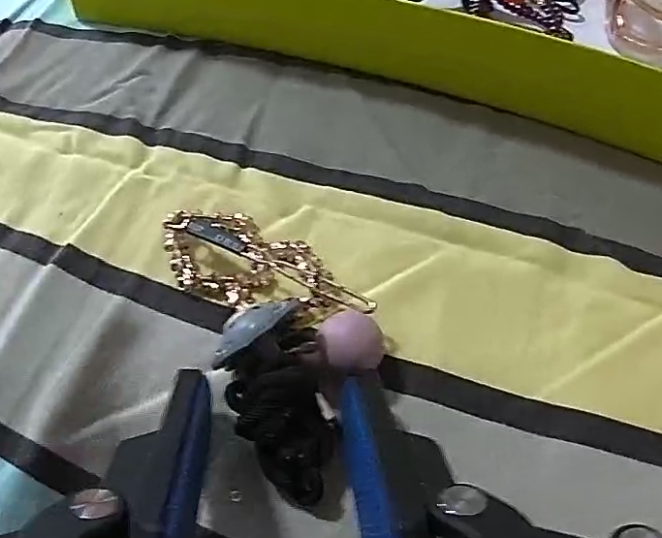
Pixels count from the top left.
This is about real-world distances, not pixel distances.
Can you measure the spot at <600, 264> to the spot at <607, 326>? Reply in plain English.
Straight-line distance, the spot at <600, 264> to the spot at <607, 326>: 1.9 centimeters.
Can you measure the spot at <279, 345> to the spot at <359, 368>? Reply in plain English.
Straight-line distance, the spot at <279, 345> to the spot at <359, 368>: 1.8 centimeters.
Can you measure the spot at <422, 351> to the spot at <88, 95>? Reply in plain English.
Straight-line distance, the spot at <422, 351> to the spot at <88, 95>: 14.9 centimeters.
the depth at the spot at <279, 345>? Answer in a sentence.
The spot at <279, 345> sits 12.5 centimeters from the camera.
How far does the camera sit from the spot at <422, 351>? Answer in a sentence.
From where the picture was taken, the spot at <422, 351> is about 13.7 centimeters away.
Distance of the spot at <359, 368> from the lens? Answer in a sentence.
Along the camera's viewing axis, the spot at <359, 368> is 12.7 centimeters out.
